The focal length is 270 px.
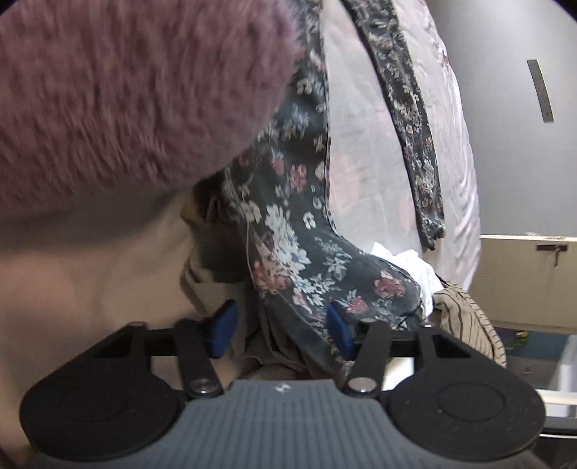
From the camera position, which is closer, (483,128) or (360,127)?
(360,127)

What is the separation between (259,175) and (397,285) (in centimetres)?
13.9

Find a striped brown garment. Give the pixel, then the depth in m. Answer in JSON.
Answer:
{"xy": [465, 318], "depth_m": 0.200}

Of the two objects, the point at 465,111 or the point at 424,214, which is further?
the point at 465,111

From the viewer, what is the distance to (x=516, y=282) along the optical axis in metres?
1.362

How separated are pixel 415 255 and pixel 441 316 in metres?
0.189

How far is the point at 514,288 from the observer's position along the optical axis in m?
1.390

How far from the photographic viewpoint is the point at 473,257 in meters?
0.874

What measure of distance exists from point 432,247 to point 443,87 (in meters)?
0.590

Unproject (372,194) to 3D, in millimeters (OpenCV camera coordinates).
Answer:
(117, -65, 351)

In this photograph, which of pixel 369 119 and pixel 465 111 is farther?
pixel 465 111

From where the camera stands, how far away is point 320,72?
0.265 meters

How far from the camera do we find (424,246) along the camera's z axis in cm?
48.2

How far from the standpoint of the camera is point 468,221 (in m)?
0.769

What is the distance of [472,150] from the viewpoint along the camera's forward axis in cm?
141.5

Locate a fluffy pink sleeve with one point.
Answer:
[126, 90]

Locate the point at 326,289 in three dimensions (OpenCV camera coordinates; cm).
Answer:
(3.1, 3.5, 20.5)

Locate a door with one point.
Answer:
(522, 281)

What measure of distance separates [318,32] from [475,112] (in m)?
1.699

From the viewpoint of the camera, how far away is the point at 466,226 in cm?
74.7
